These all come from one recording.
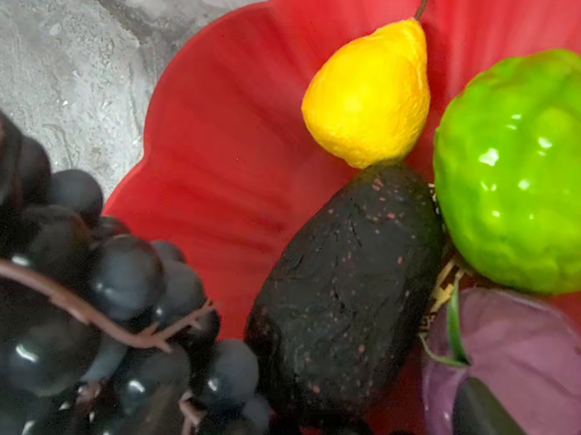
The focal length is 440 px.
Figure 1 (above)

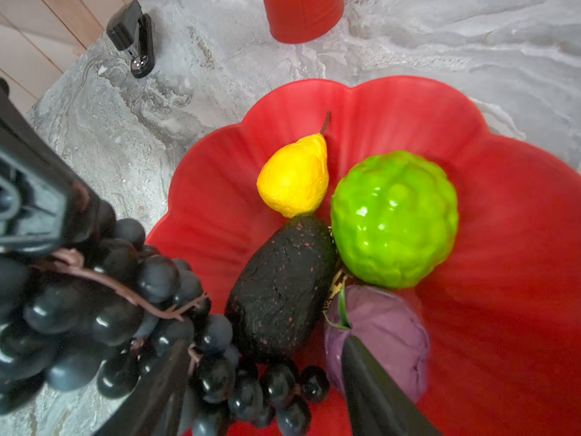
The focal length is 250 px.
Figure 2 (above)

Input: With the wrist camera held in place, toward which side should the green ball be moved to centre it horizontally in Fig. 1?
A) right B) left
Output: B
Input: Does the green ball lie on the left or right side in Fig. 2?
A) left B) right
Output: B
